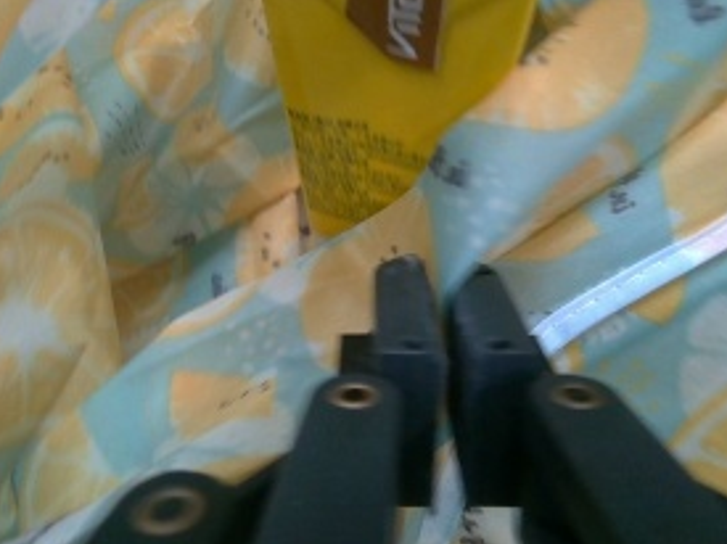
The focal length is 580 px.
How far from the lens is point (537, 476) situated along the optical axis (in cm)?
6.6

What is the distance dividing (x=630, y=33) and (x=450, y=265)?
52 mm

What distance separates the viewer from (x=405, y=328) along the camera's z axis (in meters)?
0.083

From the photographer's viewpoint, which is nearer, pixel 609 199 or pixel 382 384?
pixel 382 384

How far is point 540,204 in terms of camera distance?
97 millimetres

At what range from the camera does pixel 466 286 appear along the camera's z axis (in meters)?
0.095

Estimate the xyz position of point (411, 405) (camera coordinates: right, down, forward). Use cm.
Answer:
(0.6, 1.8, 7.8)

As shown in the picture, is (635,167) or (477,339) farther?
(635,167)

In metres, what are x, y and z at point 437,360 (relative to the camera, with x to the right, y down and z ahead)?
(0.010, 0.012, 0.077)

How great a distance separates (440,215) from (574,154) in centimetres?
2.5

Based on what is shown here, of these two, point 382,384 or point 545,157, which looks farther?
point 545,157

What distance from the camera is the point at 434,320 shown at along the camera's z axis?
0.085 m

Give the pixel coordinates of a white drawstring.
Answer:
(709, 238)

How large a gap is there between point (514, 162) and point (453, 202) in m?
0.012

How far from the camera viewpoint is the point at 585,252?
100 millimetres

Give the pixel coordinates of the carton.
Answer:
[395,75]

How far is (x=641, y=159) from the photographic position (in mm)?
102

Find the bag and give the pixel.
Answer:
(11, 339)

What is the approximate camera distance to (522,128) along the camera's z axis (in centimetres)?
9.6

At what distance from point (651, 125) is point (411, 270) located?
5.0 centimetres
